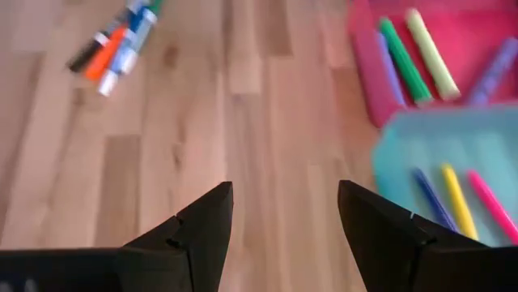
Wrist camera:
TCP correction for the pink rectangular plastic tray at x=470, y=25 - 0.262m to the right, 0.083m up
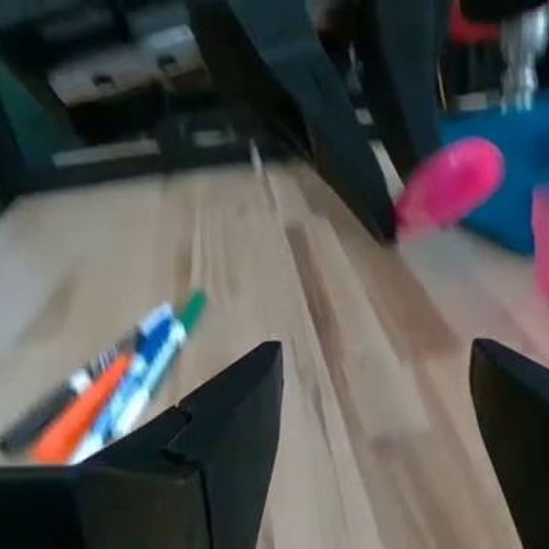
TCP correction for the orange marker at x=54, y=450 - 0.157m to the left, 0.120m down
